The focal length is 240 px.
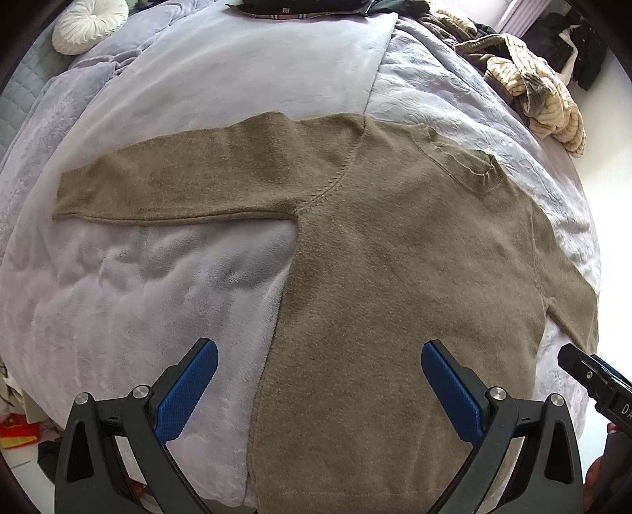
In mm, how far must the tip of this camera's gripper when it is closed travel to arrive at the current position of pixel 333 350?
117

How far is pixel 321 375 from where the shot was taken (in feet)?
0.751

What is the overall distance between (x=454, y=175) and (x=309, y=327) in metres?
0.275

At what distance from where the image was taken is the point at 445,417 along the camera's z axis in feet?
0.732

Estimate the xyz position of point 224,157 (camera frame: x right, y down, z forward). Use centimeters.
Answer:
(-11.6, -13.8, 26.8)

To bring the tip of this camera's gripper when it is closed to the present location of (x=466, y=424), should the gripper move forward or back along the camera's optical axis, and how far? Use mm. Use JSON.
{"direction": "back", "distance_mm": 67}

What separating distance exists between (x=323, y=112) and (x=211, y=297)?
28.5cm

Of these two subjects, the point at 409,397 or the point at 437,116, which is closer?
the point at 409,397

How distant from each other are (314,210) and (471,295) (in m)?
0.219

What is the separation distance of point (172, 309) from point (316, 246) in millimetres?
170

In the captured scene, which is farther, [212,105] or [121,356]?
[212,105]

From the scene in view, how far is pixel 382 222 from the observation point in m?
0.263

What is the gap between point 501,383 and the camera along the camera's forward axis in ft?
0.777

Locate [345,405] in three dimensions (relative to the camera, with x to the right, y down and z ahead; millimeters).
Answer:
(29, 142, 223)

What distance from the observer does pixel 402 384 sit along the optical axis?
0.764 ft

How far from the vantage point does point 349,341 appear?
239mm

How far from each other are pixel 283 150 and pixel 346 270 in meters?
0.166

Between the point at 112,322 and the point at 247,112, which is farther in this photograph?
the point at 247,112

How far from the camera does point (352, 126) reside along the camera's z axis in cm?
29.0

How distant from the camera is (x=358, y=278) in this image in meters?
0.252

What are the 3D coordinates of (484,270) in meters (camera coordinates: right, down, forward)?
(0.221, 0.003, 0.269)

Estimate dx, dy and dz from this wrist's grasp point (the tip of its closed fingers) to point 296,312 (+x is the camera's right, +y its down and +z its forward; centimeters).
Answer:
(-2.1, 0.9, 10.9)

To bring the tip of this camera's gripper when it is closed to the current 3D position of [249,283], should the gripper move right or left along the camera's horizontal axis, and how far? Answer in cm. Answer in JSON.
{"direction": "left", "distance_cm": 6.8}

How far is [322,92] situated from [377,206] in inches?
8.61

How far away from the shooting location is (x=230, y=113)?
0.283 meters
